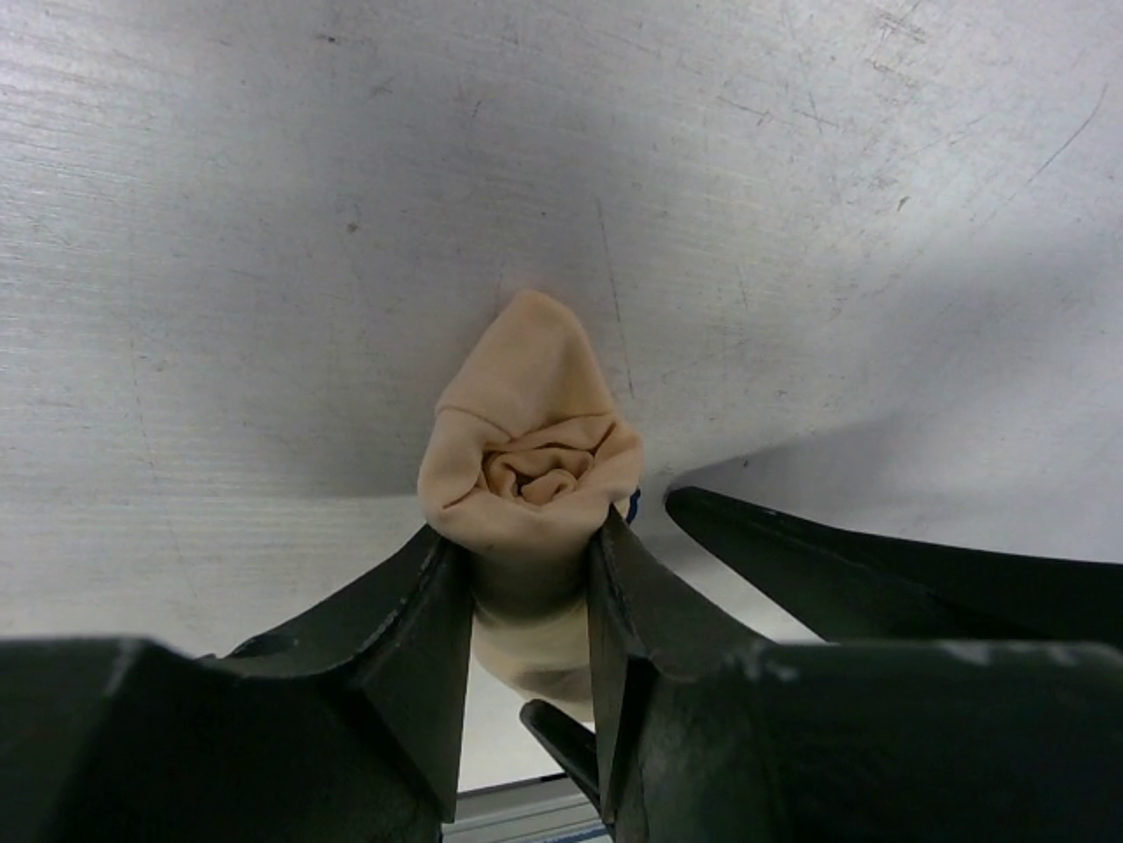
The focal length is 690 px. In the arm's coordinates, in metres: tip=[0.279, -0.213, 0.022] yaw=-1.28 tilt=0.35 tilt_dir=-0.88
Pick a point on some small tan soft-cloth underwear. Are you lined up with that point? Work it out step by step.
Small tan soft-cloth underwear: pixel (532, 455)
Going straight down, the gripper lands at: (534, 508)
Gap right in the image ≈ -0.001 m
Gap up in the image ≈ 0.019 m
Image right, in the arm's axes = (cos(yaw), sin(yaw)) = (cos(-1.28), sin(-1.28)) = (0.287, -0.958)
Image up, in the arm's axes = (-sin(yaw), cos(yaw)) = (0.958, 0.287)
Move = gap right * image right + gap up * image up = -0.001 * (0.287, -0.958) + 0.019 * (0.958, 0.287) = (0.018, 0.006) m
New position = tip + move = (0.279, -0.213) + (0.018, 0.006) = (0.297, -0.207) m
Distance to move = sqrt(0.018^2 + 0.006^2) = 0.019 m
Lined up (within 0.02 m)? 0.019 < 0.02, so yes
